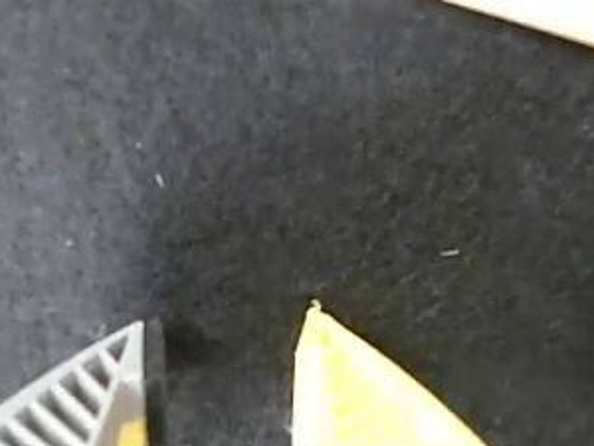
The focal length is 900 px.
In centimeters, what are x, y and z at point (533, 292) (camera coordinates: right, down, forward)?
(3.0, 0.9, 12.1)

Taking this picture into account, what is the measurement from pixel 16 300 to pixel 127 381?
2.6 cm

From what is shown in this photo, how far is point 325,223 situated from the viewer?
11.8cm

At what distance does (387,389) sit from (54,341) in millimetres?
47

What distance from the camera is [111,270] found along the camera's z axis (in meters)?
0.12

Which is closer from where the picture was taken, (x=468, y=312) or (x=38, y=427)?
(x=38, y=427)

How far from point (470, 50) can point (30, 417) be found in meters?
0.07

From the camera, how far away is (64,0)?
110 mm

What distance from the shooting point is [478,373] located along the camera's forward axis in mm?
124

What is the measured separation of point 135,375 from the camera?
10.6 cm

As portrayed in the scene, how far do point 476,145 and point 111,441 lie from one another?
0.187ft

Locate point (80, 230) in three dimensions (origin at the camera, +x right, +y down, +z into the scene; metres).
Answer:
(-0.029, 0.001, 0.119)

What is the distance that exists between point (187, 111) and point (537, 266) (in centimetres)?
4.9

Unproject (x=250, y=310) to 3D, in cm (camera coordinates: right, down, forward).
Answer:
(-0.6, 1.2, 12.2)

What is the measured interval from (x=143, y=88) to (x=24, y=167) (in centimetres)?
1.9

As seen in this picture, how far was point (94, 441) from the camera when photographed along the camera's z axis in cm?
9.6

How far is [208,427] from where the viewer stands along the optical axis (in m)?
0.13

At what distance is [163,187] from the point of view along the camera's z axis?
117 millimetres

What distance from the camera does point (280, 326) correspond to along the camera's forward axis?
0.401 feet
